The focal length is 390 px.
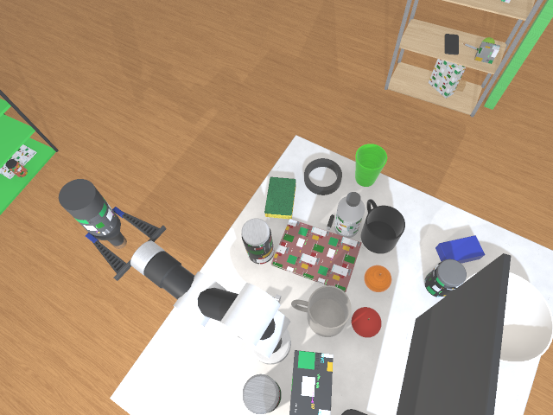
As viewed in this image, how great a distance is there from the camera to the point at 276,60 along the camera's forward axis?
2.551 metres

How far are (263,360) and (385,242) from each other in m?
0.368

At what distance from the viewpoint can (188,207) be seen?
2091mm

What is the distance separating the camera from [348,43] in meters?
2.581

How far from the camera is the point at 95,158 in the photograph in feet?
7.466

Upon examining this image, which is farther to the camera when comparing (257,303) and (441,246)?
(441,246)

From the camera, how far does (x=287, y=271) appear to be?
0.925 m

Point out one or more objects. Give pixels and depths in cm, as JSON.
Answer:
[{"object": "can", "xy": [261, 394], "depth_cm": 69.9}, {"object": "bottle", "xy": [92, 211], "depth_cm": 66.5}, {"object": "jar", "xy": [257, 240], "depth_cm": 82.3}, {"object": "sponge", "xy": [280, 198], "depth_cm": 98.6}]

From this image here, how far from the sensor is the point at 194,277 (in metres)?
0.700

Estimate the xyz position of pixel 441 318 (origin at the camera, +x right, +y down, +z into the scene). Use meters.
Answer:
(0.248, 0.167, 0.584)

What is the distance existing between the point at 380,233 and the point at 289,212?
23.0 cm

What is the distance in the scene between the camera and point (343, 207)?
0.857 m

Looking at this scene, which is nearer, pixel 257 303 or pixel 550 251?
pixel 257 303

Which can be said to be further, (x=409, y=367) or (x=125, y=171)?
(x=125, y=171)

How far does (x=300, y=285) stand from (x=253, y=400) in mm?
285

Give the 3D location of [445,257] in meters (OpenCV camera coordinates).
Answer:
(0.386, 0.113, 0.886)

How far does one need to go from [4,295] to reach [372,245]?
191.1cm

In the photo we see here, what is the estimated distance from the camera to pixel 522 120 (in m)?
2.221
